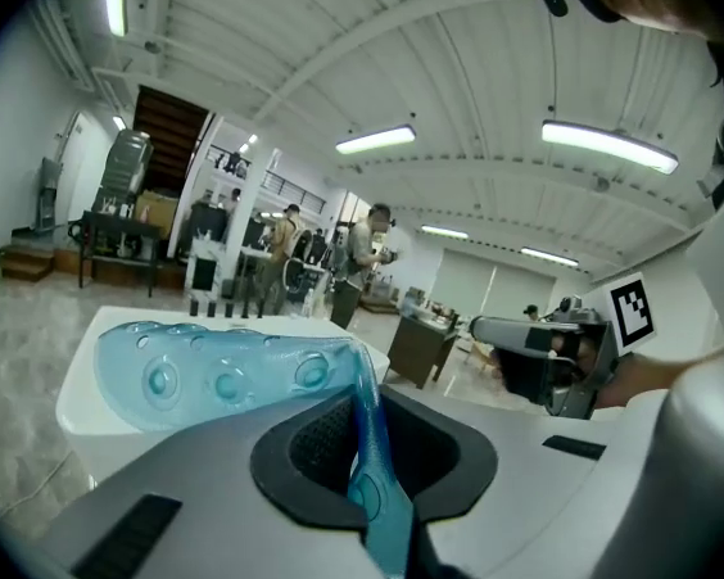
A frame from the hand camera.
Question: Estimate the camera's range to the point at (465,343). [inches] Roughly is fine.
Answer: around 181 inches

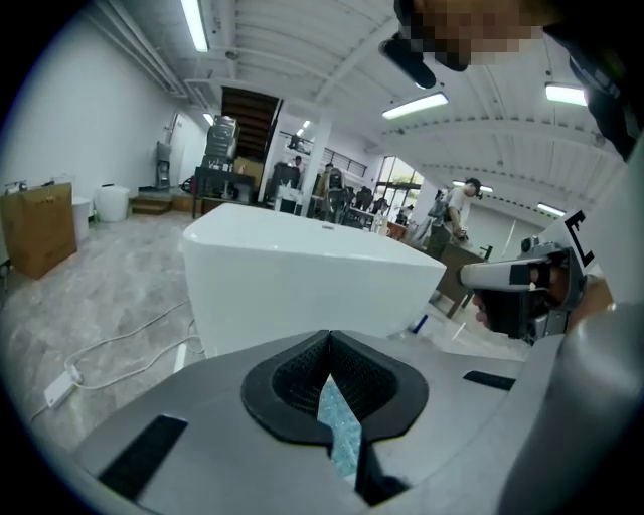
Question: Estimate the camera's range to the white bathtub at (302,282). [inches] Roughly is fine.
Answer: around 18 inches

